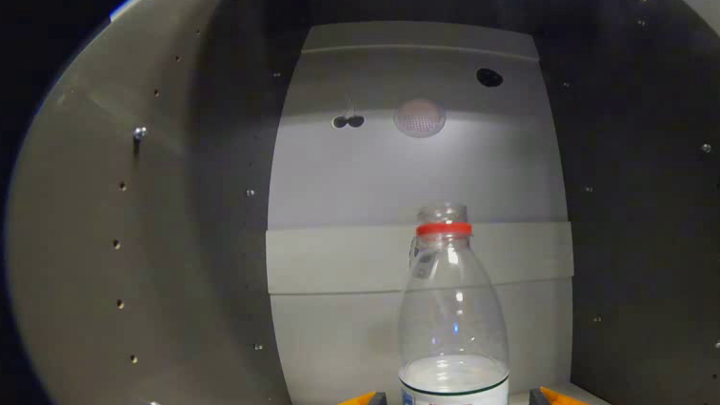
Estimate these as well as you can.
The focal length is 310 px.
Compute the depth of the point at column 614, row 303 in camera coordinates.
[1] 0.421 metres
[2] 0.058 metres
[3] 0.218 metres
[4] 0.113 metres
[3] 0.218 metres

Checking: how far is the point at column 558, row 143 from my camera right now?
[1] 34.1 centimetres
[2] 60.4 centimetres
[1] 34.1 centimetres

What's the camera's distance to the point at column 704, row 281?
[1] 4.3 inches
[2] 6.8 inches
[1] 4.3 inches

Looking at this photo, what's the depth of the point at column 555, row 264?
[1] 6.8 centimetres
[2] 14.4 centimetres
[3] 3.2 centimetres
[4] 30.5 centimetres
[4] 30.5 centimetres

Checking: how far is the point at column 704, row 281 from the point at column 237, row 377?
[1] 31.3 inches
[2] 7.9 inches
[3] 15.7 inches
[3] 15.7 inches

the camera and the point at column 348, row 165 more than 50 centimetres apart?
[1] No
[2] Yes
[1] No

